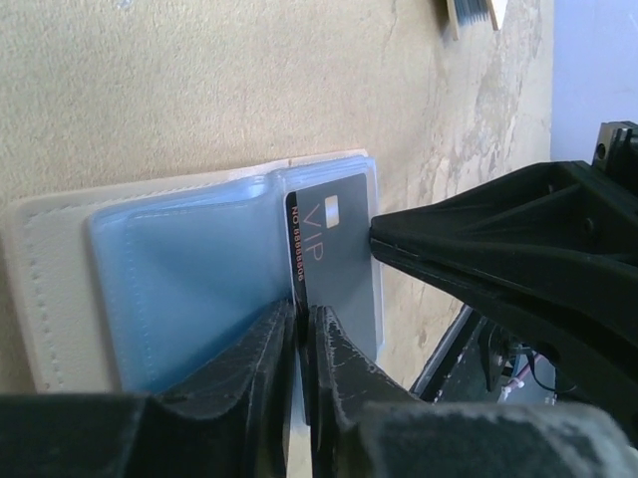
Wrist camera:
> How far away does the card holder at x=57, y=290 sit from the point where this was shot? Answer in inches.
3.8 inches
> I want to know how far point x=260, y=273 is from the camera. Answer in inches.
5.3 inches
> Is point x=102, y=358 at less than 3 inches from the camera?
nope
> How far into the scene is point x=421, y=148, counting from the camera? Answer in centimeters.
26.4 centimeters
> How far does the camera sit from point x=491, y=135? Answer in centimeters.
37.9 centimeters
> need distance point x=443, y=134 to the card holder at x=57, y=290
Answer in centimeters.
25.4 centimeters
